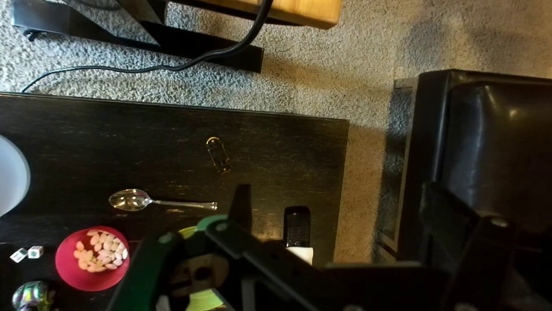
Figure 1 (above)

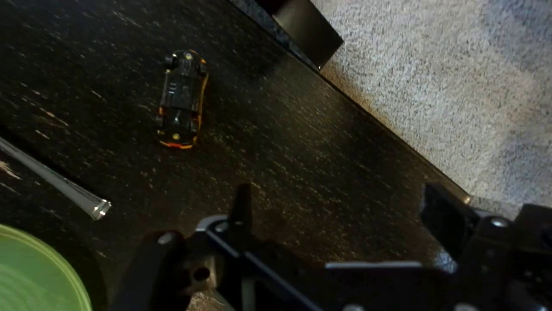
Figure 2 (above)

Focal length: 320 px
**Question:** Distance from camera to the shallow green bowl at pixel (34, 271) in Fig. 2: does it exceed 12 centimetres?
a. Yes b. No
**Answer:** a.

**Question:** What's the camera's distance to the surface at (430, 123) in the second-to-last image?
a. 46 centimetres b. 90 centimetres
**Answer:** b.

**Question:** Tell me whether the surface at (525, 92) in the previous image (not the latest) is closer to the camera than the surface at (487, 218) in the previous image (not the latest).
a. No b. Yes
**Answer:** a.

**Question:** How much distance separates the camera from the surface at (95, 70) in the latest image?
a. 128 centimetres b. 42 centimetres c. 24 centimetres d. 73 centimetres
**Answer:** c.

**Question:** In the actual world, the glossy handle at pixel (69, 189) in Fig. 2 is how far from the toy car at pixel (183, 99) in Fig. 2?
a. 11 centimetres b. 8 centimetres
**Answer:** a.

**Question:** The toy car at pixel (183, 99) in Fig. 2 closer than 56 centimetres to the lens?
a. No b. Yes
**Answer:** b.

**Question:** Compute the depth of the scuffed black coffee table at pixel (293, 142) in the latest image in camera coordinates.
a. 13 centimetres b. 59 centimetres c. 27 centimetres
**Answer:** c.

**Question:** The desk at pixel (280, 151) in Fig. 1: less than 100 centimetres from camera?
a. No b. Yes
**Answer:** b.

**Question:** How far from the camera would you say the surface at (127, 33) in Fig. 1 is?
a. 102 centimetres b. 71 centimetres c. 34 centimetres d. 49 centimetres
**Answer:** b.

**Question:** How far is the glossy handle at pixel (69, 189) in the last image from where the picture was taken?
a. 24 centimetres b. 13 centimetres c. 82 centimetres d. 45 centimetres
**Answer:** a.

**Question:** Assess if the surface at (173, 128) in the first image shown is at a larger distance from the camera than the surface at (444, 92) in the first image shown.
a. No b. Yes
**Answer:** a.

